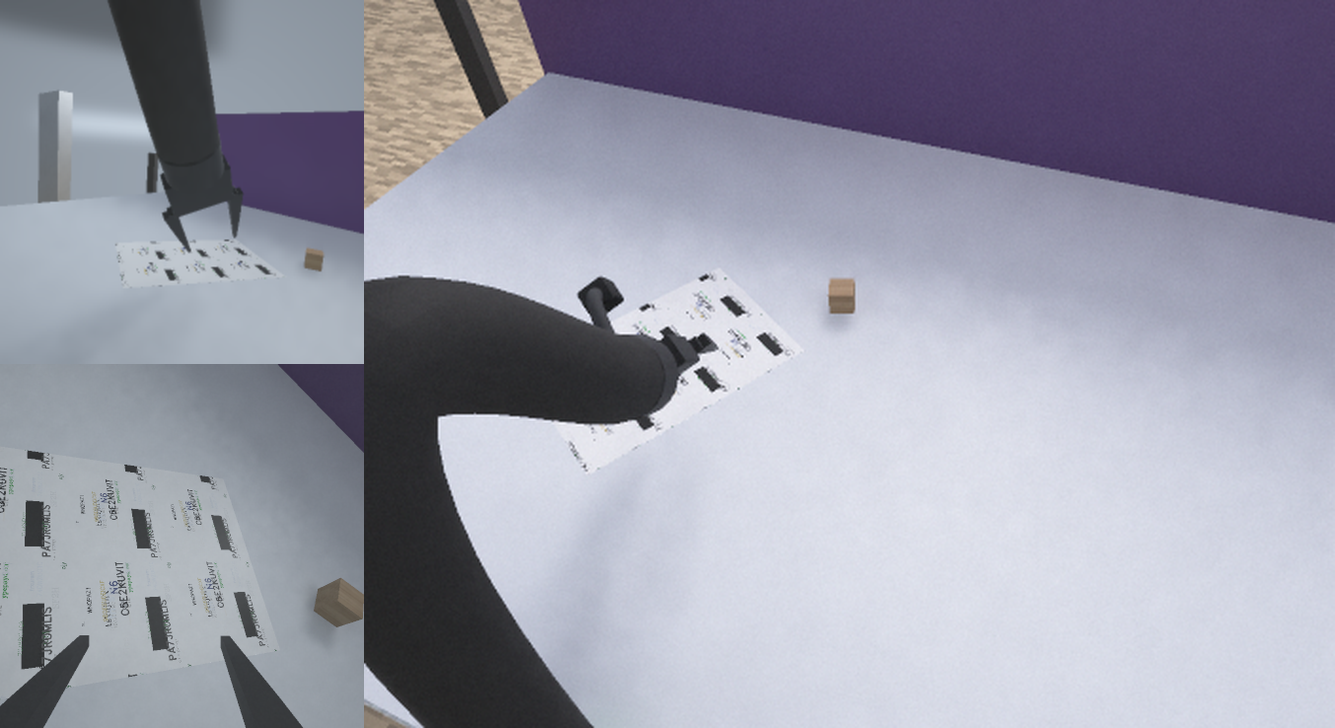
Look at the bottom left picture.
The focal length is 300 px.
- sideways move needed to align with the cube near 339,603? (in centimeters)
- Right 17.9 centimeters.
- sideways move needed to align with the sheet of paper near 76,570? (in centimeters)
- Left 6.8 centimeters.
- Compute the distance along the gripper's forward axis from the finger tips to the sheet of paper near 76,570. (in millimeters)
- Approx. 74 millimeters.
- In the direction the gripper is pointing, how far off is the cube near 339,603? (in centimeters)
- Approx. 12.3 centimeters.
